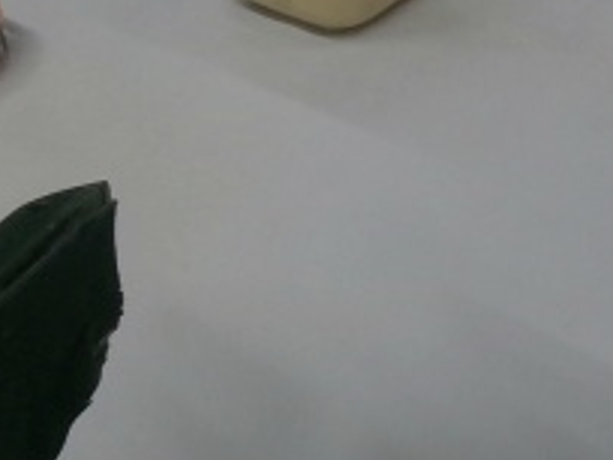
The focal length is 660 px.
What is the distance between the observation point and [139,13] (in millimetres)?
313

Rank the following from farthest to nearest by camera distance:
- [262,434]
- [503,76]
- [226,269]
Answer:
[503,76]
[226,269]
[262,434]

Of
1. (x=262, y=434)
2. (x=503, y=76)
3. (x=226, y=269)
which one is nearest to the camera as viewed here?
(x=262, y=434)

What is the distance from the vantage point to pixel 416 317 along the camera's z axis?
0.608 feet

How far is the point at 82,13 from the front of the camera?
315 mm

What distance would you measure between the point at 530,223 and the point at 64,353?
0.164m

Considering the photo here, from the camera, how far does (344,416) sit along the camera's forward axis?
0.547 feet

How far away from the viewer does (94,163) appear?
237mm

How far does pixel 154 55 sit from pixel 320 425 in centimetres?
18.8

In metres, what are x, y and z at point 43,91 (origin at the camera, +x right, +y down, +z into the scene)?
(-0.109, -0.058, 0.271)

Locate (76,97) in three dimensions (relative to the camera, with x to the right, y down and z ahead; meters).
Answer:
(-0.094, -0.054, 0.266)

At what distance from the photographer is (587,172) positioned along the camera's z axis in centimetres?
22.2

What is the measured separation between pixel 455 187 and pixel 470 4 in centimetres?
13.1

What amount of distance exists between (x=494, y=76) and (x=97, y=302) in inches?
8.64

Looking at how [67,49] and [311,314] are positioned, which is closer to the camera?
[311,314]

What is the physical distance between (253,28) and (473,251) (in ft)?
0.524

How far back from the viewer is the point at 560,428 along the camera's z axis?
0.161 meters

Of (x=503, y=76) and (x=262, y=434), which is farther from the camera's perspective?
(x=503, y=76)

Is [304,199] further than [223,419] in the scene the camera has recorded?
Yes

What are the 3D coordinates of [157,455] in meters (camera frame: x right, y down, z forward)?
(-0.036, 0.054, 0.162)

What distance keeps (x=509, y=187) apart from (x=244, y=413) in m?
0.115

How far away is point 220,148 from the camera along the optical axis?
0.240 meters

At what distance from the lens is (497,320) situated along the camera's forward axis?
0.601ft
